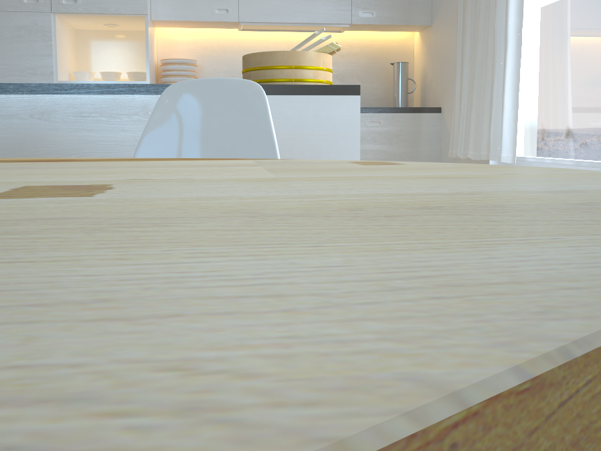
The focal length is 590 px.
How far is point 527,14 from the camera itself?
3114 mm

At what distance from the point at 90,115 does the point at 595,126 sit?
2124mm

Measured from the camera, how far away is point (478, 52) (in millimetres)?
3239

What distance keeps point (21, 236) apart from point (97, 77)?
4.47 meters

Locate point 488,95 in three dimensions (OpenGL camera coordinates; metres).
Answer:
(1.02, 0.70, -3.17)

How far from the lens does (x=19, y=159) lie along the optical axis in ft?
3.06

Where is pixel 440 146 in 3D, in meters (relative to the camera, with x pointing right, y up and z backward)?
(0.99, 0.56, -4.17)

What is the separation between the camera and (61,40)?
12.6 ft

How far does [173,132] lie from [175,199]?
44.3 inches

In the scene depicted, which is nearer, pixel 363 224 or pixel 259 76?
pixel 363 224

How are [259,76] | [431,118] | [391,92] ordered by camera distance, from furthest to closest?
[391,92] > [431,118] > [259,76]

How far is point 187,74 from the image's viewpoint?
4167 mm

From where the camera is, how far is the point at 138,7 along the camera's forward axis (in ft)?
12.3

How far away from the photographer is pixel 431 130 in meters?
4.14

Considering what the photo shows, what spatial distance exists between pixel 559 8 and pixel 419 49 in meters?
1.75

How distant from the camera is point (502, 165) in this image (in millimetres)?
658

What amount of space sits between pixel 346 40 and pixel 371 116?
849 millimetres

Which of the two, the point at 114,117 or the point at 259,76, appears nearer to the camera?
the point at 114,117

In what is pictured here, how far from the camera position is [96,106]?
2096mm

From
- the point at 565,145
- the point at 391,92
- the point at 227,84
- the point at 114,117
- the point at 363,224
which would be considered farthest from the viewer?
the point at 391,92

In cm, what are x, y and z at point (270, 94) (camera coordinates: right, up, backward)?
(-11, 49, -218)

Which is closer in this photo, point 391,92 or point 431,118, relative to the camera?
point 431,118

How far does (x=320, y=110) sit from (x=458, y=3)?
6.15ft
